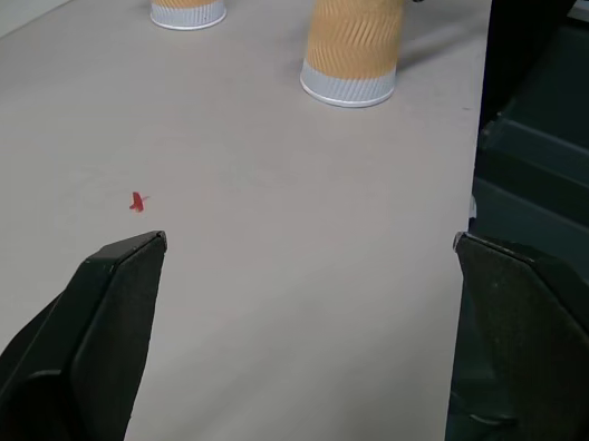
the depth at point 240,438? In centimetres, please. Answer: About 15.4 centimetres from the camera.
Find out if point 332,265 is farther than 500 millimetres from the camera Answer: No
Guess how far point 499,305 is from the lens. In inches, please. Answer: Somewhere near 3.4 inches.
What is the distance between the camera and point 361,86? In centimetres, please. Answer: That's 30.2 centimetres.
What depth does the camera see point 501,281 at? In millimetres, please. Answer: Roughly 87 millimetres from the viewpoint.
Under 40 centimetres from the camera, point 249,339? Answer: Yes
